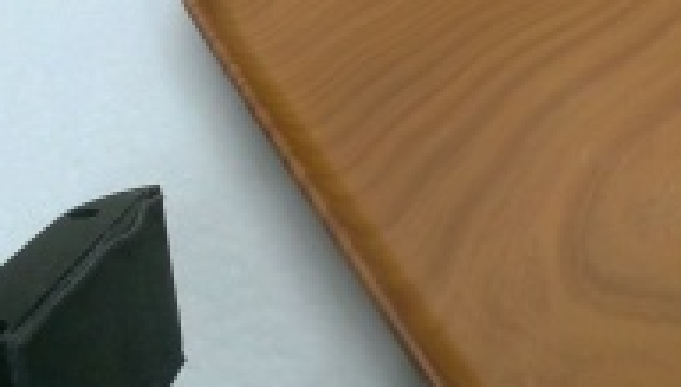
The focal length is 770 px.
> Along the viewing direction, how far away is pixel (572, 65)?
[A] 0.362 m [B] 0.247 m [C] 0.530 m [D] 0.168 m
D
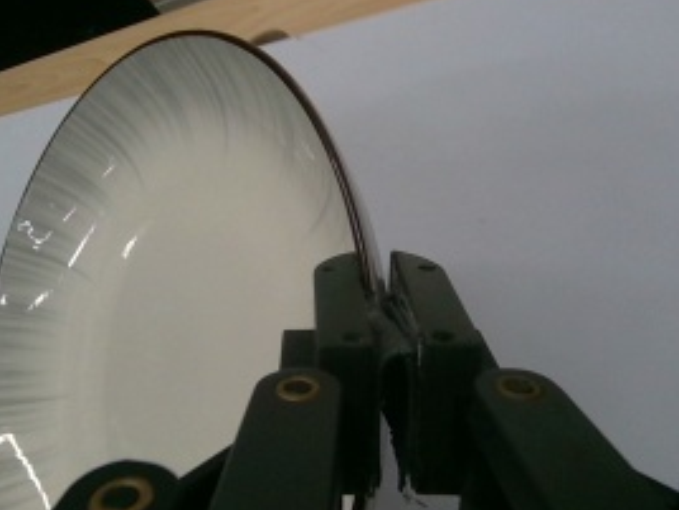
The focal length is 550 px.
> Along the viewing direction, how far away is pixel (186, 19)?
[A] 0.444 m [B] 0.725 m
A
